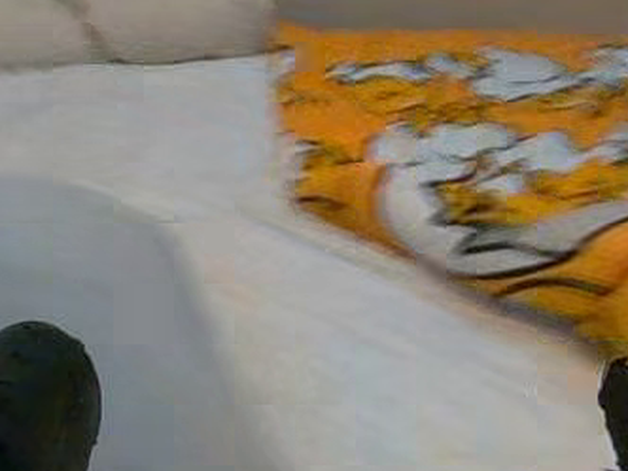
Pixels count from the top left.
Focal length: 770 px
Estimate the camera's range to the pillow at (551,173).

0.655 meters.

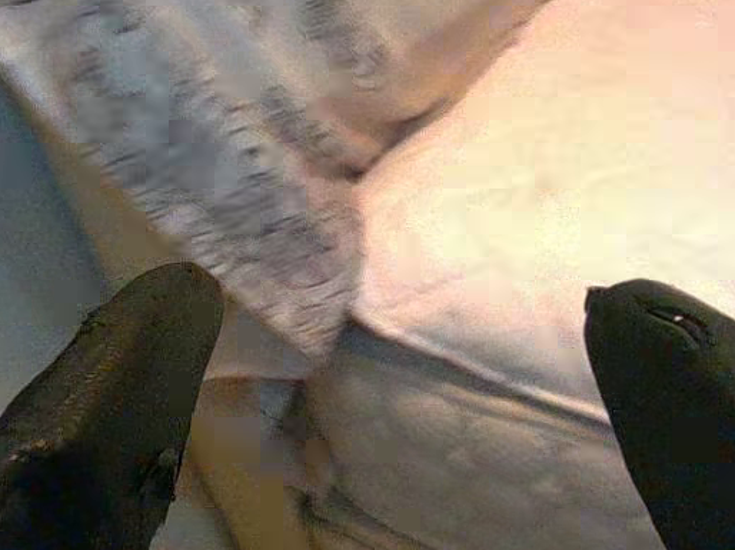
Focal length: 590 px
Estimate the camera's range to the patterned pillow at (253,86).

0.406 meters.

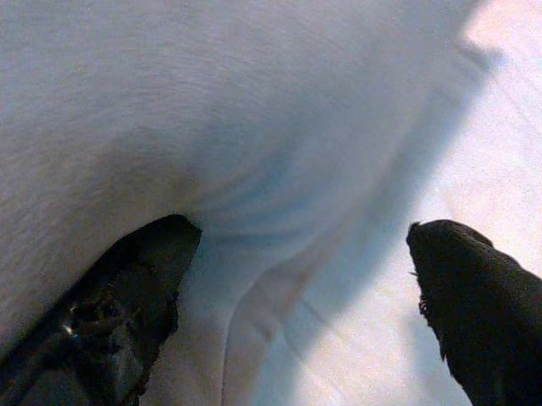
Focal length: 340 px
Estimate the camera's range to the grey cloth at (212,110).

0.067 meters.

